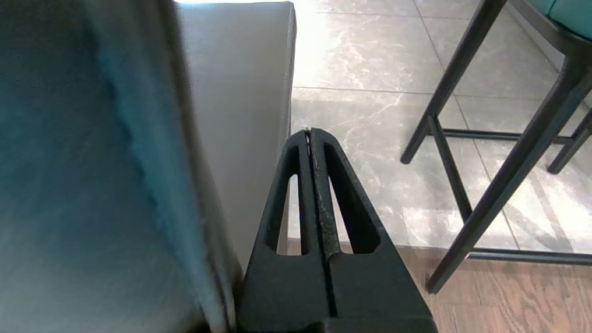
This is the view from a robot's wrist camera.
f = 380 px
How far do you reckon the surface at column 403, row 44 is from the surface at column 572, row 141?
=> About 77.0 cm.
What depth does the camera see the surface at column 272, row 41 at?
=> Approximately 35.3 cm.
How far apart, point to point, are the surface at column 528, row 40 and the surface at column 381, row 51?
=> 65.1 cm or so.
